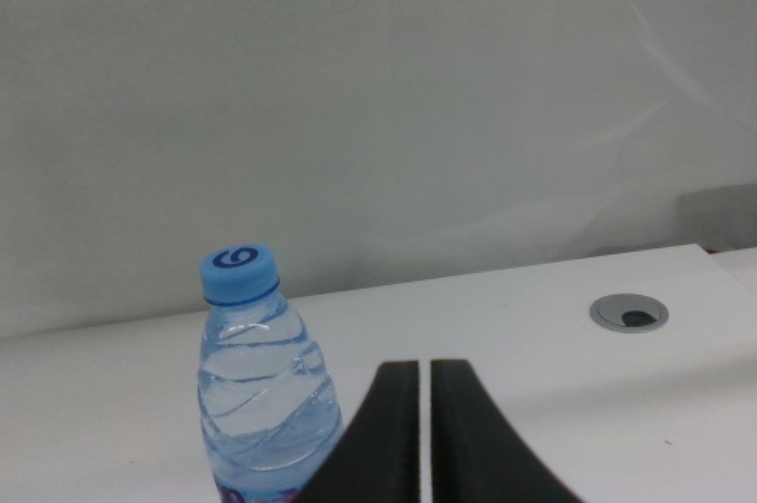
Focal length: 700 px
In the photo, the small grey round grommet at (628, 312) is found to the right of the gripper.
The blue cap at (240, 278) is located 16.9 cm from the end effector's fingertips.
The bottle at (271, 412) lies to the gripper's left.
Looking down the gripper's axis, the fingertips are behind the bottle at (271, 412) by 14.3 cm.
